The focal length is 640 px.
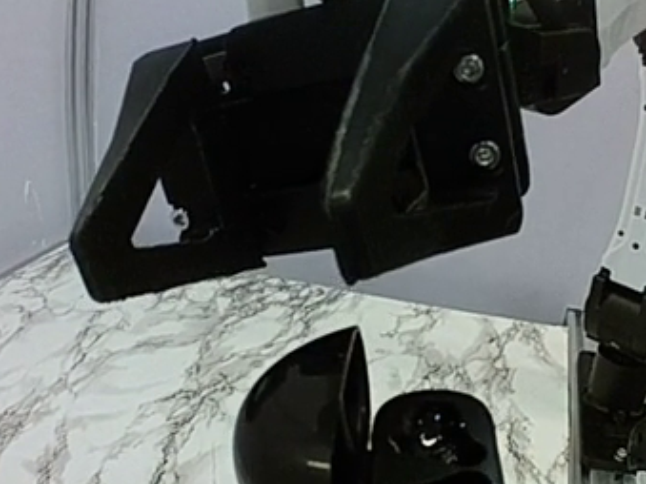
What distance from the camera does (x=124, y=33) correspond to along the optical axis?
870mm

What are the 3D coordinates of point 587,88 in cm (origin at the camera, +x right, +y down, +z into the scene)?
(11.9, -7.0, 26.9)

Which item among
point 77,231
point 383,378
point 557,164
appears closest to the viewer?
point 77,231

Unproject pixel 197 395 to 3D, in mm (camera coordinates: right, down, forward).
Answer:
(-120, 142, 585)

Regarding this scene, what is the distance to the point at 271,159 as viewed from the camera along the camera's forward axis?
7.19 inches

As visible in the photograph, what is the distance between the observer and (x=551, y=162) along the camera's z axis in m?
0.73

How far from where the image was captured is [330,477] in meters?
0.08

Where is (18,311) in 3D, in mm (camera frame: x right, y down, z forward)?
(-365, 83, 710)

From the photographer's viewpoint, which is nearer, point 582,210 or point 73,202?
point 582,210

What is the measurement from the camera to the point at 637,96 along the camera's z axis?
2.184 feet

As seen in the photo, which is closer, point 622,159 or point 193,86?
point 193,86

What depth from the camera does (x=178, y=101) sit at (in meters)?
0.15

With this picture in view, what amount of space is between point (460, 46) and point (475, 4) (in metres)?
0.01

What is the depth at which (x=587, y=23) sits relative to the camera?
0.27m

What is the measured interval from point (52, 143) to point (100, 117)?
85 mm

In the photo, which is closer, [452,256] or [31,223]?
[452,256]

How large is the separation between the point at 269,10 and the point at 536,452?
1.502 feet

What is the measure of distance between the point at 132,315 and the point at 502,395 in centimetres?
41.6

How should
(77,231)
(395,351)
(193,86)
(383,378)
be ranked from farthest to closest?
(395,351), (383,378), (193,86), (77,231)

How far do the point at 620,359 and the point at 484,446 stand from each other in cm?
50.3

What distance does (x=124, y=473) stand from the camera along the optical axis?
47.9cm

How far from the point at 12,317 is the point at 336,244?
70.5 centimetres

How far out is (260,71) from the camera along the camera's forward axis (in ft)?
0.56
